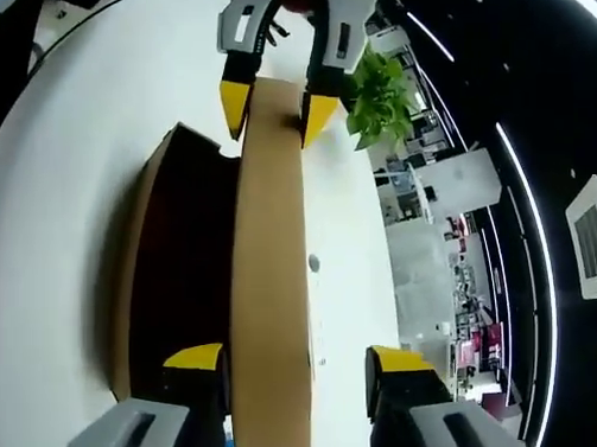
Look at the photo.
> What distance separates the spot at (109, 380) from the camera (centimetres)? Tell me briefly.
From the lens, the spot at (109, 380) is about 16.8 cm away.
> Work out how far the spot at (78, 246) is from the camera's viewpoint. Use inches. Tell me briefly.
The range from the camera to the spot at (78, 246) is 7.5 in.
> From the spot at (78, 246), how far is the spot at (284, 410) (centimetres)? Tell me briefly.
Measured in 3D, the distance from the spot at (78, 246) to the spot at (284, 410) is 25.5 cm.
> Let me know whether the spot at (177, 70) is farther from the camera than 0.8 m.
no
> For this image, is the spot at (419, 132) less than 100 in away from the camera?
no
